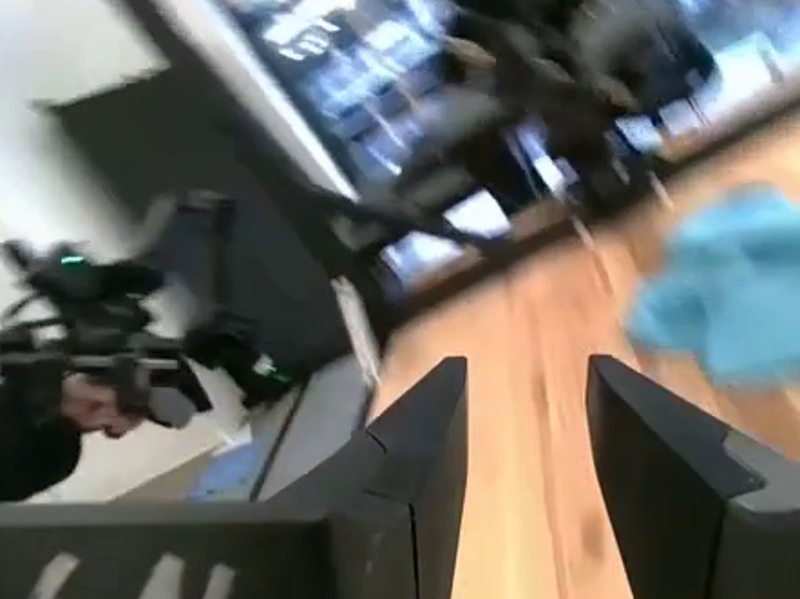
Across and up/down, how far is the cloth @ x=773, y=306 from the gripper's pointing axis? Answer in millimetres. 216 to the right, 121 down
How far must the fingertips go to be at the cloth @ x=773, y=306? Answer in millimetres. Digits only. 403
